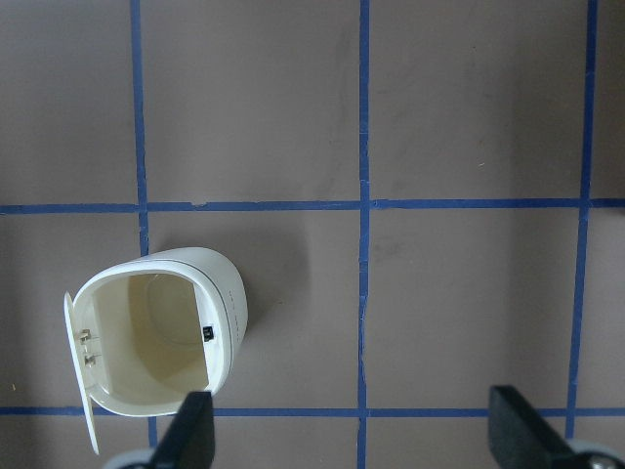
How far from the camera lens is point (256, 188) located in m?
0.49

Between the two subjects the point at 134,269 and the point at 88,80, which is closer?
the point at 134,269

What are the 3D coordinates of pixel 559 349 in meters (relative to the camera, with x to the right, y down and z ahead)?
(0.272, 0.128, 0.504)

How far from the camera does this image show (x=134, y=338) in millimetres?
464

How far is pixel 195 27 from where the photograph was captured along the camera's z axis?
471 mm

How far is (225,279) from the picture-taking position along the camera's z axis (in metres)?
0.42

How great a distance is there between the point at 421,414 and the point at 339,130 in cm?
33.1

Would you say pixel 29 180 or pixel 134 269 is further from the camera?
pixel 29 180

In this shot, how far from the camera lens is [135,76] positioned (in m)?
0.48

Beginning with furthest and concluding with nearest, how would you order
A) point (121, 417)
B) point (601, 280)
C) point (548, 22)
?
point (121, 417) > point (601, 280) > point (548, 22)

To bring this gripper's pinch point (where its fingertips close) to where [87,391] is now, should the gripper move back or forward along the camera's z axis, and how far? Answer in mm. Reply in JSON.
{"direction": "forward", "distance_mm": 211}

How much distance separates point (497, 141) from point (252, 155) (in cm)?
26.0

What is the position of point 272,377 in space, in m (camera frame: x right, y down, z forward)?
(-0.047, 0.162, 0.516)

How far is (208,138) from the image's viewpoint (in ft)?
1.59

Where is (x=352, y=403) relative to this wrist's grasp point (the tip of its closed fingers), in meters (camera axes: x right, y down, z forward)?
(0.031, 0.134, 0.357)

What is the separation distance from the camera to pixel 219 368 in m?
0.37

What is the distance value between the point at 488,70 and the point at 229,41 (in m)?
0.27

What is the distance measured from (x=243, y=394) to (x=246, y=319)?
100 millimetres

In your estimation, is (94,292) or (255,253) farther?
(255,253)

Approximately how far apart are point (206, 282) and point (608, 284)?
427 millimetres

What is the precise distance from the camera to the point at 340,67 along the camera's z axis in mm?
473

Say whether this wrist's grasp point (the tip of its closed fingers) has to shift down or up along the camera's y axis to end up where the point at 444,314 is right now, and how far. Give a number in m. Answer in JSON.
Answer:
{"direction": "down", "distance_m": 0.030}

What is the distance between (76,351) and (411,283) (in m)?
0.33

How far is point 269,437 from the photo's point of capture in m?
0.52

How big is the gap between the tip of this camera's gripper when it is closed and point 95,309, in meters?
0.29

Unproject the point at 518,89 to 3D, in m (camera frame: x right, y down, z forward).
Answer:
(0.211, -0.151, 0.471)

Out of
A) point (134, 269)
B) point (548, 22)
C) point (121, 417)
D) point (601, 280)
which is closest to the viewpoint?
point (134, 269)
